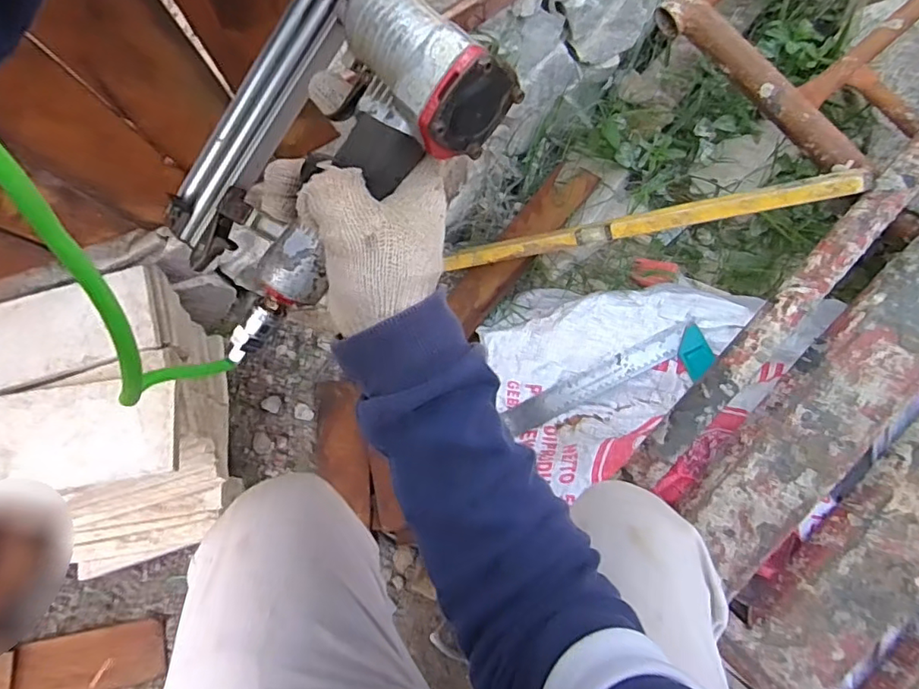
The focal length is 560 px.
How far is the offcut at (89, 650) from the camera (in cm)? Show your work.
Edge pixels: (11, 674), (164, 649)
Actual size ≈ 19.7 cm
Size in pixels = √((164 − 11)² + (674 − 649)²) = 155 px
Distance from the camera = focal length × actual size / size in pixels = 560 × 19.7 / 155 = 71.2 cm
